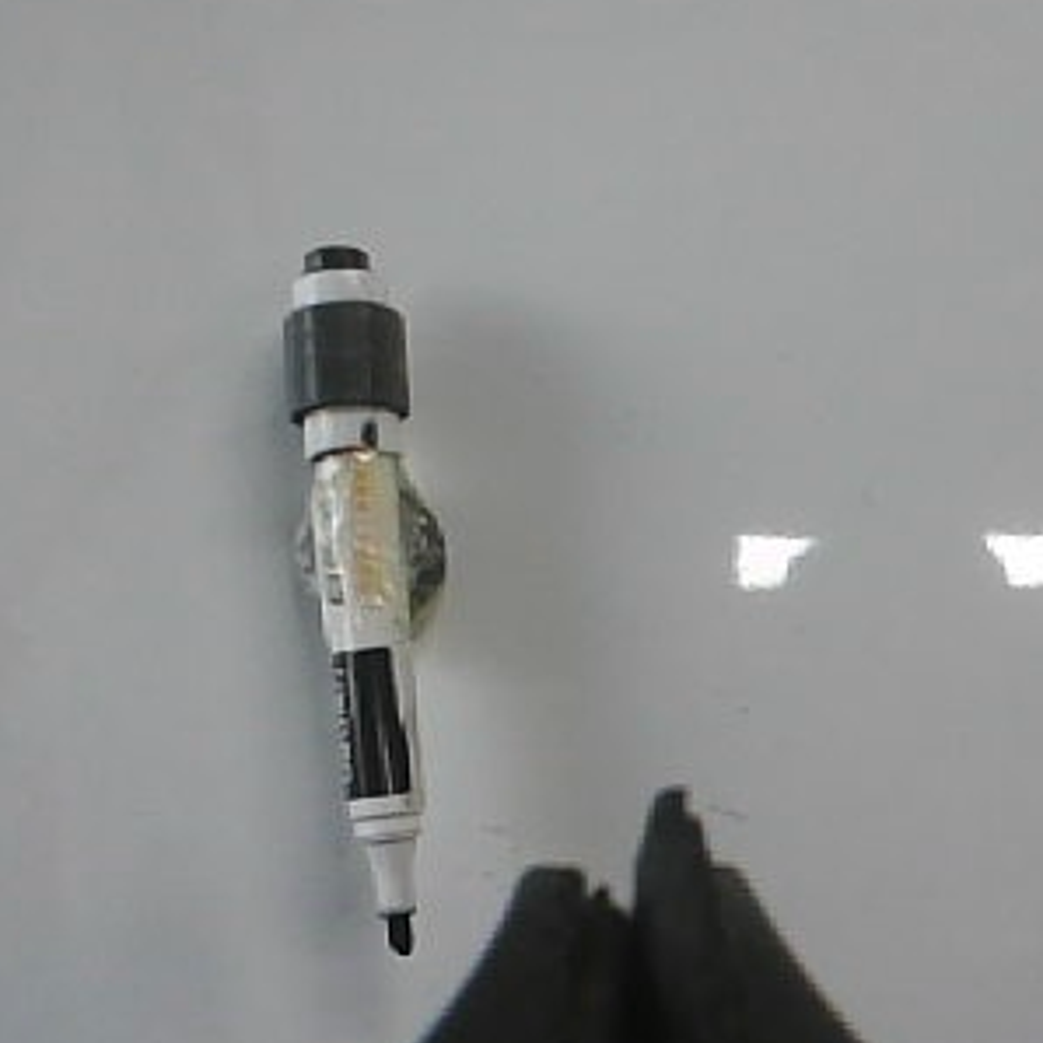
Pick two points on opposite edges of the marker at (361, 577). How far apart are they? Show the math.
Actual span ≈ 13.6 cm
Edge pixels: (337, 245), (387, 933)
Span in pixels = √((387 - 337)² + (933 - 245)²) = 690 px
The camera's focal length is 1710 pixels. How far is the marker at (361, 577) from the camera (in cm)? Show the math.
Depth = focal length × actual span / span in pixels = 1710 × 13.6 / 690 = 33.7 cm
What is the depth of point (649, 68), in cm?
37.0
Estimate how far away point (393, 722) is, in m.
0.329
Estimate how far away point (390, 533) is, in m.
0.337
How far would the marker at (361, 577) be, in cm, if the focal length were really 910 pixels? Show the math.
Depth = focal length × actual span / span in pixels = 910 × 13.6 / 690 = 17.9 cm
